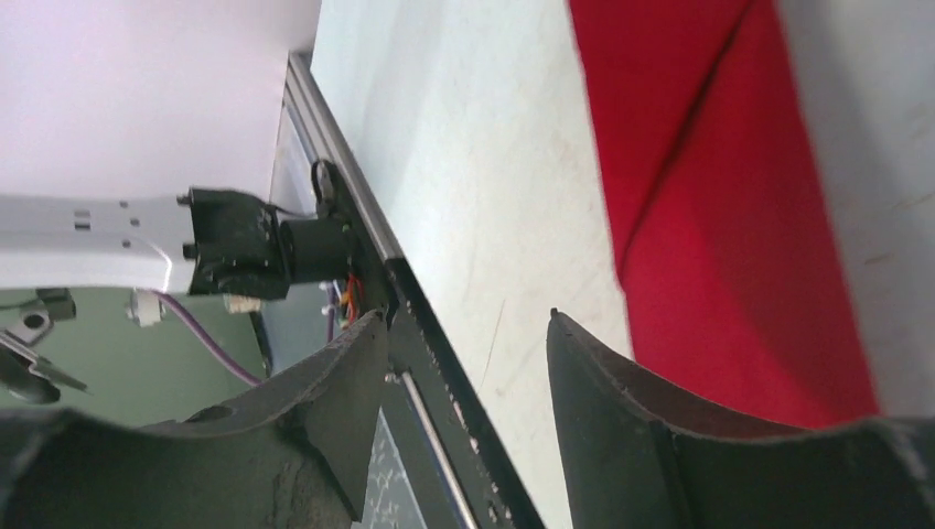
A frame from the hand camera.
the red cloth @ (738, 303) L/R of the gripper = right
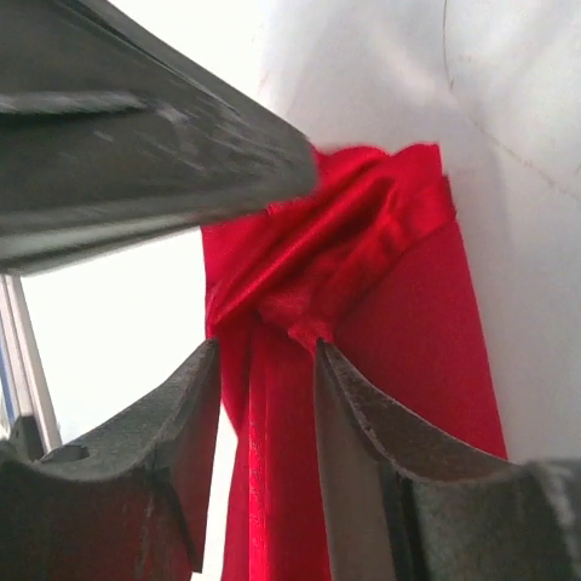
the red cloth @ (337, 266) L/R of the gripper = right
